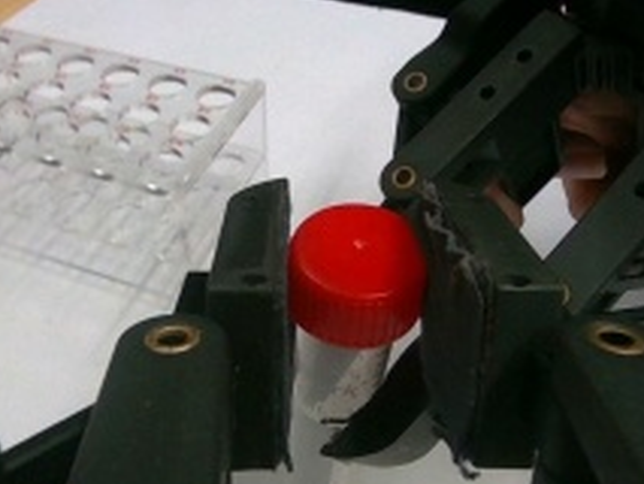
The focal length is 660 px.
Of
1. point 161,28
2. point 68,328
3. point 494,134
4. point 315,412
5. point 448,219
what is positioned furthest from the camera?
point 161,28

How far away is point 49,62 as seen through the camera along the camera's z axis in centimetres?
29.4

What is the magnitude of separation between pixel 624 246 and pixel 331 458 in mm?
64

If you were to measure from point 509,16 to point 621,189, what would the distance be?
0.05 meters

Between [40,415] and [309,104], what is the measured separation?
236 millimetres

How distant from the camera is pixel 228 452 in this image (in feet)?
0.20

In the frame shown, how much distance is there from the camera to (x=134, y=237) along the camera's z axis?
0.31 m

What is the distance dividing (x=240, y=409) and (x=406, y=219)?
0.04 metres

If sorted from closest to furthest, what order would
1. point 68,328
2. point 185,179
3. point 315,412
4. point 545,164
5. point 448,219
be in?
point 448,219, point 315,412, point 545,164, point 185,179, point 68,328

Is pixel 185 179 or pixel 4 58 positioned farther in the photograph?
pixel 4 58

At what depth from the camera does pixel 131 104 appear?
276 mm

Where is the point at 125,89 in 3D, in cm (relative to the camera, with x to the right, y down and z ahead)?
(-8.7, -6.7, 28.2)

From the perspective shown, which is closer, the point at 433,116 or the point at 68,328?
the point at 433,116

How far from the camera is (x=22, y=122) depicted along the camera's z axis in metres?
0.26

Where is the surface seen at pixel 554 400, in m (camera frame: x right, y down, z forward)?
(0.026, 0.017, 0.074)

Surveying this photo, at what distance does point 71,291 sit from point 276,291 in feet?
0.79

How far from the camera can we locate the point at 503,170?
145mm

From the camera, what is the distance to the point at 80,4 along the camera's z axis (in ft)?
1.56

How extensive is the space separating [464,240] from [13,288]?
259 millimetres

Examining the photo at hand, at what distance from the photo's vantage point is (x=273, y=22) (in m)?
0.47

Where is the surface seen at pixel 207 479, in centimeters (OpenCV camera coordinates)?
(-0.9, 1.9, 5.3)

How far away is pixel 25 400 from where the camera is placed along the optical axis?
0.25m

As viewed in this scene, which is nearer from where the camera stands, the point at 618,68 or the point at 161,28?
the point at 618,68
